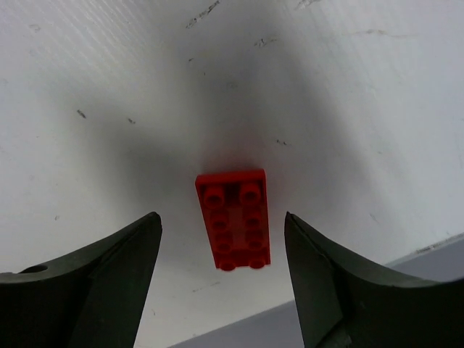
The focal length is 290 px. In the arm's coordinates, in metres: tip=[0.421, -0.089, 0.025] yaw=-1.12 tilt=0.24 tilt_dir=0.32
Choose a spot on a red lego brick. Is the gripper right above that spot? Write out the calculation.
Red lego brick: pixel (233, 199)
Going straight down, the gripper lands at: (220, 209)
Gap right in the image: about 0.007 m
Gap up in the image: about 0.014 m
Image right, in the arm's axes = (cos(yaw), sin(yaw)) = (cos(-1.12), sin(-1.12)) = (0.436, -0.900)
Image up, in the arm's axes = (-sin(yaw), cos(yaw)) = (0.900, 0.436)
Move = gap right * image right + gap up * image up = 0.007 * (0.436, -0.900) + 0.014 * (0.900, 0.436) = (0.016, 0.000) m
Target = tip + move = (0.421, -0.089) + (0.016, 0.000) = (0.437, -0.089) m
Distance to move = sqrt(0.016^2 + 0.000^2) = 0.016 m
Lined up (within 0.02 m)? 0.016 < 0.02, so yes
